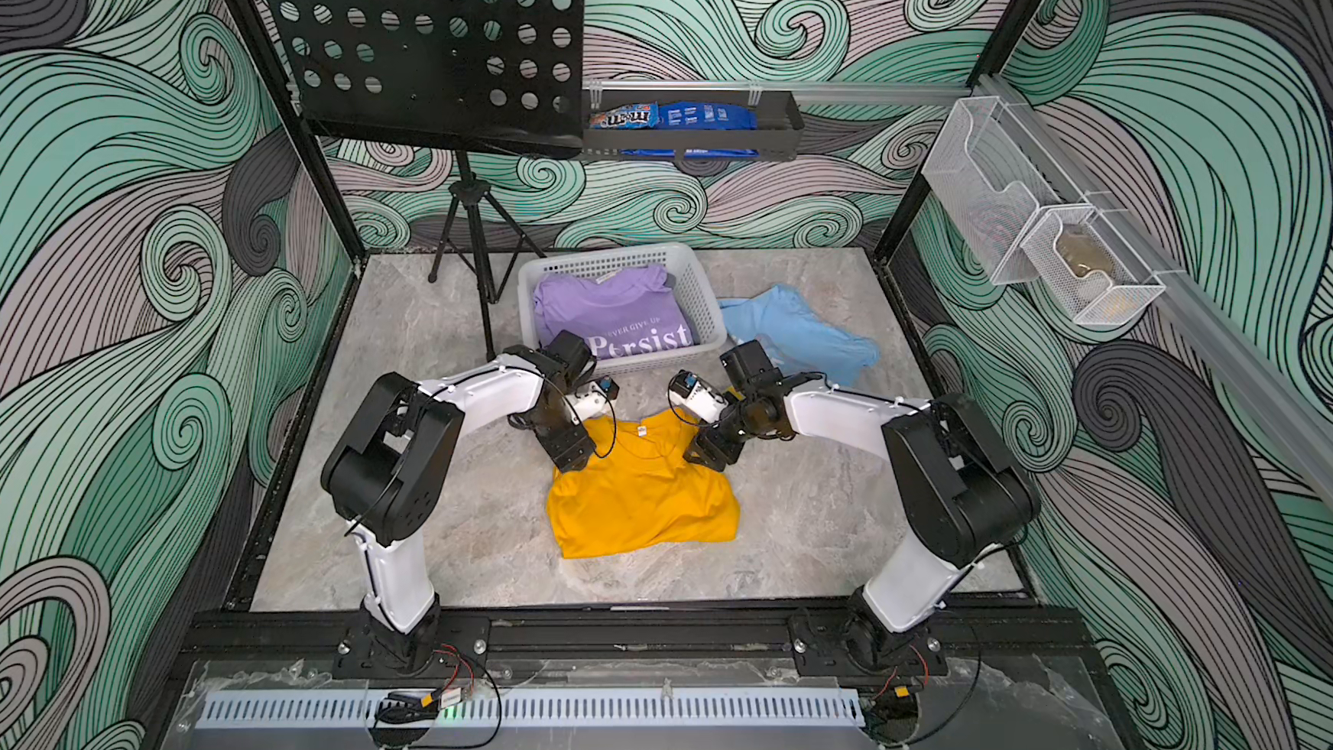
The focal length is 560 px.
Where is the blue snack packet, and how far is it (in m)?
(681, 115), 0.945 m
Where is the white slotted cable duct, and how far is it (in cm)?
(223, 710), 70.3 cm
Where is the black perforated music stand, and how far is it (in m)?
(466, 37), 0.693 m
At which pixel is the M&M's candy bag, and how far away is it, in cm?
(627, 116), 93.1 cm
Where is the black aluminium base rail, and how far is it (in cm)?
(218, 644), 75.6 cm
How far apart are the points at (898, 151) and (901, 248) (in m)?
0.24
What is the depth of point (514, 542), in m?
0.84
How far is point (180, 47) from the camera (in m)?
0.75
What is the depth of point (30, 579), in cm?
55.1
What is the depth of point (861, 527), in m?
0.86
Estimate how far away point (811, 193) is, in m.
1.17
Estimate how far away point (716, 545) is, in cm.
83.6
